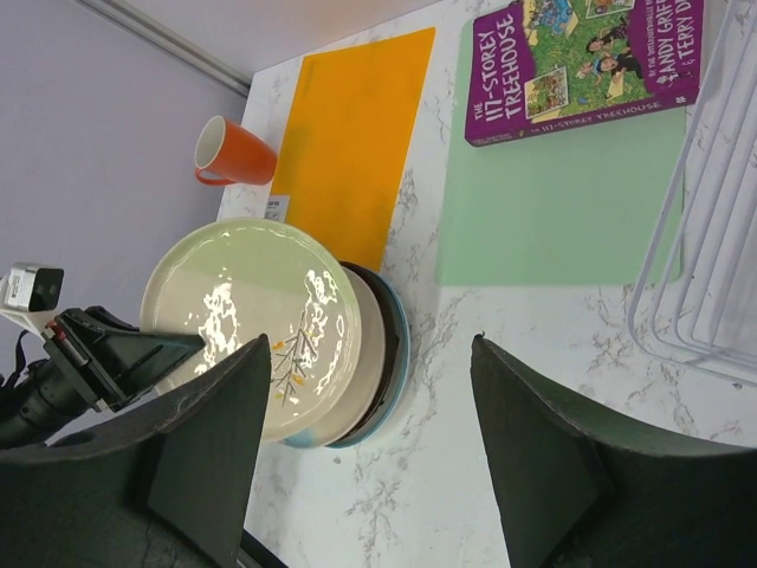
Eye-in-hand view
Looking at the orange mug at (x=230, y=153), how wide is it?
11.4 centimeters
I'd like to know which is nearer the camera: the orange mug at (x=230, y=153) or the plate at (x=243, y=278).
Should be the plate.
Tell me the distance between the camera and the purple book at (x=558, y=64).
Its depth is about 40.8 centimeters.
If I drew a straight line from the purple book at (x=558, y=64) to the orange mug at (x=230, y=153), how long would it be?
Around 44.9 centimeters, point to point.
